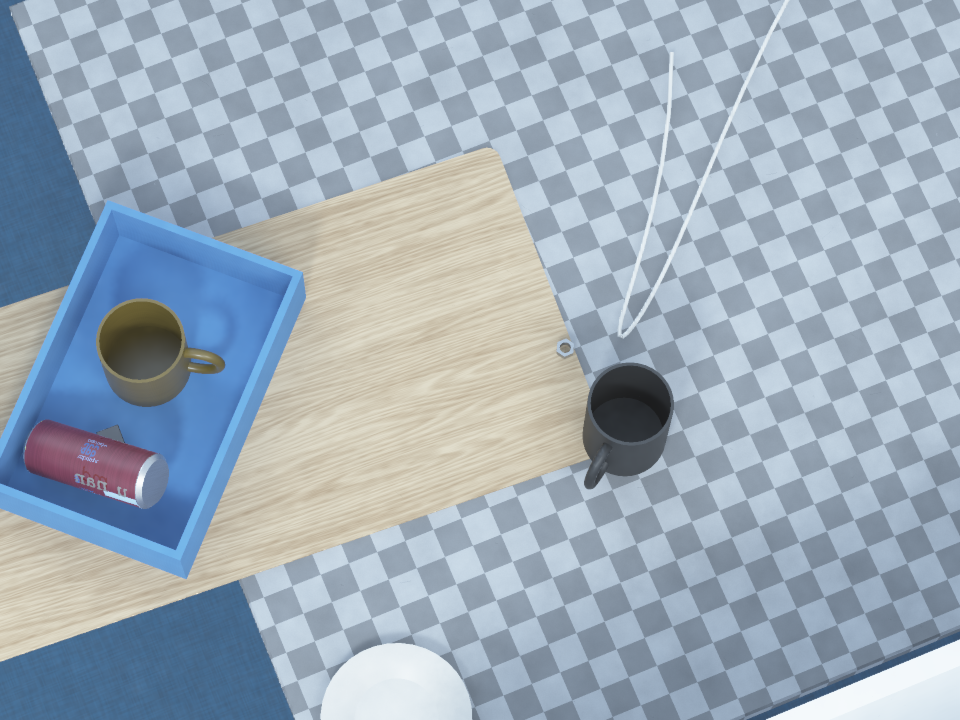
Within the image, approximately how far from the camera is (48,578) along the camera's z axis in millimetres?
2913

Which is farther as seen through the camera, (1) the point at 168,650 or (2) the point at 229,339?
(1) the point at 168,650

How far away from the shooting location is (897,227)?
303.1cm

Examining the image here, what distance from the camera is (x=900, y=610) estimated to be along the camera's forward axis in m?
2.916

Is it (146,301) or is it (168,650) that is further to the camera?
(168,650)

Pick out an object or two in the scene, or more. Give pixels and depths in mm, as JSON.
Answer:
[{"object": "mug", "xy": [148, 353], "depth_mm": 2973}]

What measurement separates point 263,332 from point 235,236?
0.103 meters

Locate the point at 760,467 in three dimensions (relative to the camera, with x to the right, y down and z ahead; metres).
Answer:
(0.267, 0.102, 2.956)

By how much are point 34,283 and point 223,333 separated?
32.55 inches

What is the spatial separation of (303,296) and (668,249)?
35.9 centimetres

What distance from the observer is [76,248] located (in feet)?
12.365

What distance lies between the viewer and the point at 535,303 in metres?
3.000

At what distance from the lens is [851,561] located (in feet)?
9.611

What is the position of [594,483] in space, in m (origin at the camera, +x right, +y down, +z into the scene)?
(0.107, 0.115, 2.895)

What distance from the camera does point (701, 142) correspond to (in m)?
3.055

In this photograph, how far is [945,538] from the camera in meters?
2.937

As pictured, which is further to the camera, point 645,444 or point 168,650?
point 168,650

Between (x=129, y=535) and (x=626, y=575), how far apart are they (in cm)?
46.8
